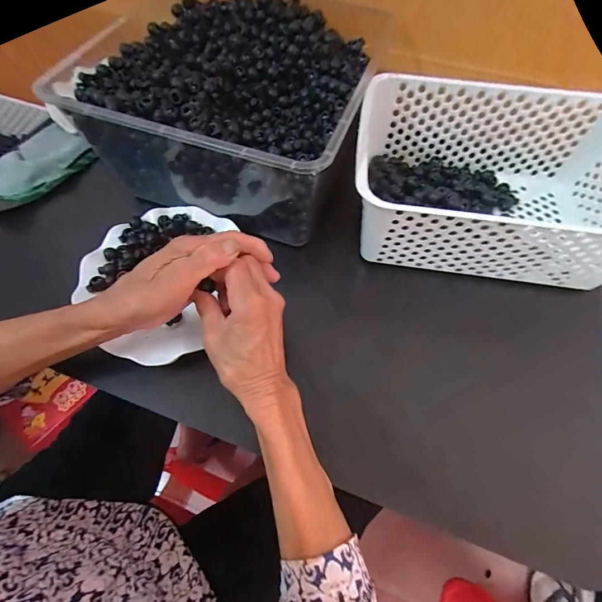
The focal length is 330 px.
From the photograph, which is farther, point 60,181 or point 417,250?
point 60,181

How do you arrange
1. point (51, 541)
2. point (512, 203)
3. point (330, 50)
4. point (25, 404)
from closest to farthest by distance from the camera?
1. point (51, 541)
2. point (330, 50)
3. point (512, 203)
4. point (25, 404)

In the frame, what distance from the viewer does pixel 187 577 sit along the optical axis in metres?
0.333

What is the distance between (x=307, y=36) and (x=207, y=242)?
0.295m

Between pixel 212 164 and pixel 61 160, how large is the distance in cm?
29.3

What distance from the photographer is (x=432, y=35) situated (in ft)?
1.448

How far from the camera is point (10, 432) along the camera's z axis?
2.904 feet

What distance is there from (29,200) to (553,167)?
0.705m

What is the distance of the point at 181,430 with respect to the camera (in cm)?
84.7

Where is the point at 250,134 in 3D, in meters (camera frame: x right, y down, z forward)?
(-0.054, -0.178, 0.349)

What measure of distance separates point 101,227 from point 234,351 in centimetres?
30.1

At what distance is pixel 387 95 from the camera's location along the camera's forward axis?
378 mm

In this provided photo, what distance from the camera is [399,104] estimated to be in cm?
39.5

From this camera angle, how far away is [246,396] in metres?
0.266

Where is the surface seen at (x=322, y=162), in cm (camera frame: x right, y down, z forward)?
(1.7, -11.2, 26.5)

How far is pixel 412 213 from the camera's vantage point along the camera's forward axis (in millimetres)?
292

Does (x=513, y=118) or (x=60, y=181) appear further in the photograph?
(x=60, y=181)

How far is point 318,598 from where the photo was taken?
0.230 m

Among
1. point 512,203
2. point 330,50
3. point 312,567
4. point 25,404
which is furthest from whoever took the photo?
point 25,404

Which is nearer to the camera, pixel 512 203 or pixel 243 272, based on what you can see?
pixel 243 272

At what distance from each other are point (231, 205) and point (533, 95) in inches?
14.52

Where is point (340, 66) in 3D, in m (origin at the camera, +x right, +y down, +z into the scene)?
(0.047, -0.278, 0.383)

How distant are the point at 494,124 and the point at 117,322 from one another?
18.42 inches
